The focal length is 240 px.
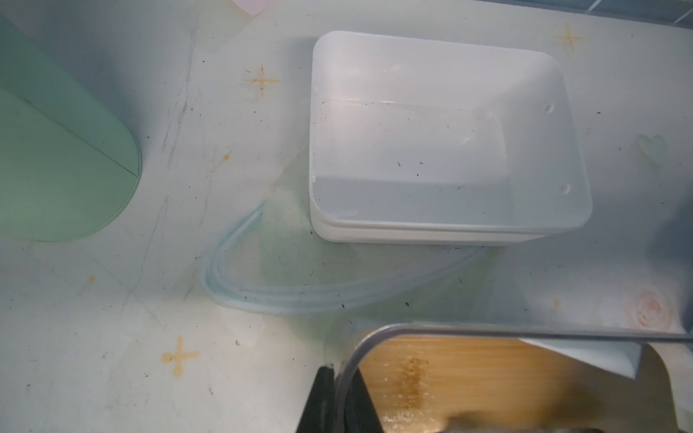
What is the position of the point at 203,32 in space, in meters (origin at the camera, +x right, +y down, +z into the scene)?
(-0.125, -0.173, 0.225)

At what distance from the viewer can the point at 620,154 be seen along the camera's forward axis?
0.243 metres

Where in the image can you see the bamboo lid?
(469, 375)

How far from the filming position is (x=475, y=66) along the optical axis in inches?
7.49

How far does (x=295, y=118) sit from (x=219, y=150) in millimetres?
69

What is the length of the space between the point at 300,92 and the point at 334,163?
0.238 ft

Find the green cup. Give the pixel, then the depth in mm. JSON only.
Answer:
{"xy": [56, 150], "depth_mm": 131}

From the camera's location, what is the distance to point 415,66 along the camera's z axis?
0.195m

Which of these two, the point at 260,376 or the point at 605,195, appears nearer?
the point at 260,376

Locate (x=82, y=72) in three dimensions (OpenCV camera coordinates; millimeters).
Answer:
(-215, -127, 205)

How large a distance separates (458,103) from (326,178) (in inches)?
5.64

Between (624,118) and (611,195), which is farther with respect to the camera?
(624,118)

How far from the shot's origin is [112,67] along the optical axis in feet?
0.684

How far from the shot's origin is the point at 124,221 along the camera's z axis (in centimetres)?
18.4

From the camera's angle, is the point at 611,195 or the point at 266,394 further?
the point at 611,195

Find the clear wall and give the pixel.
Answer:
(524, 332)

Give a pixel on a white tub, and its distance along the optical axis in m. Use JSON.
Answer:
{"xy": [443, 138], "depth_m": 0.222}

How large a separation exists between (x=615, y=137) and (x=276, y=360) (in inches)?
14.90

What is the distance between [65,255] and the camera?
0.577 feet

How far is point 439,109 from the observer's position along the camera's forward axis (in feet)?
0.754

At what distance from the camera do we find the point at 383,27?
24.5 cm
